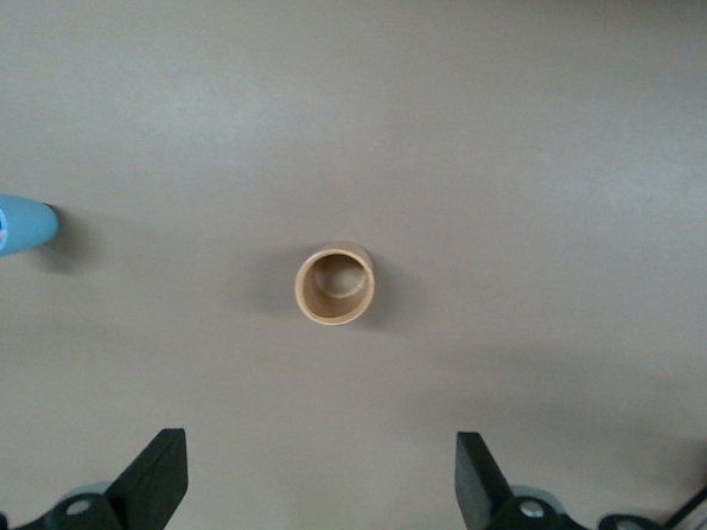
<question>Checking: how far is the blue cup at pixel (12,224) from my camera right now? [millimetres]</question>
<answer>515 mm.</answer>
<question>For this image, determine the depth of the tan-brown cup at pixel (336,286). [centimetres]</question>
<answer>59.3 cm.</answer>
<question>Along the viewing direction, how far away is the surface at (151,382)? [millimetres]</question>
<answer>631 mm.</answer>
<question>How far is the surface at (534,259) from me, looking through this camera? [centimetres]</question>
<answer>58.7 cm.</answer>
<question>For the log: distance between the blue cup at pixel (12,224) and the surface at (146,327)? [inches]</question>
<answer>7.8 in.</answer>
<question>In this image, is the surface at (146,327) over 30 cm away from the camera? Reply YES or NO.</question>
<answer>YES.</answer>
